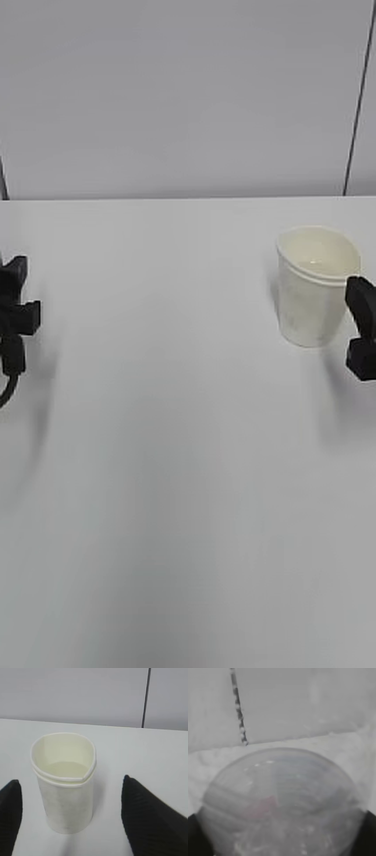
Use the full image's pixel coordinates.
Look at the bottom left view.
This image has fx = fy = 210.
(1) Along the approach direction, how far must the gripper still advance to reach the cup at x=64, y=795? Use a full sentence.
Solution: The cup at x=64, y=795 lies ahead of the gripper tips, along the gripper axis, by 0.058 m.
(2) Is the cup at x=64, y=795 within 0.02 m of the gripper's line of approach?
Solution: No
